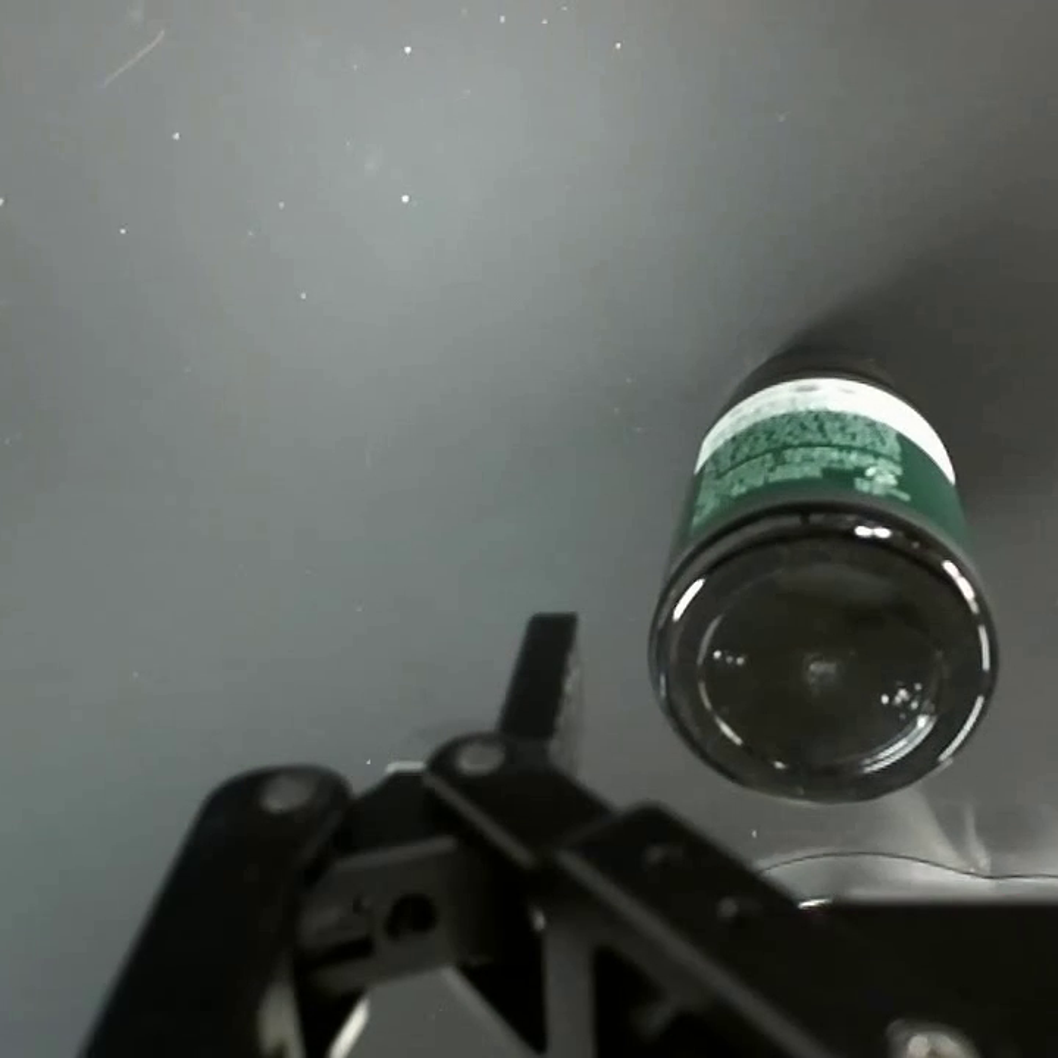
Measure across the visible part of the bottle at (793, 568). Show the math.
Real size ≈ 5.7 cm
Edges: (676, 537), (991, 622)
Size in the image = √((991 − 676)² + (622 − 537)²) = 326 px
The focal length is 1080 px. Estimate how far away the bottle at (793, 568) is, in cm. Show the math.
Depth = focal length × real size ÷ size in the image = 1080 × 5.7 ÷ 326 = 18.9 cm
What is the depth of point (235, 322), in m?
0.31
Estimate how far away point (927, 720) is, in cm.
19.3
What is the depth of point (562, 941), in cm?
9.6
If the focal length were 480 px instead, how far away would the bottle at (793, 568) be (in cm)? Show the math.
Depth = focal length × real size ÷ size in the image = 480 × 5.7 ÷ 326 = 8.4 cm
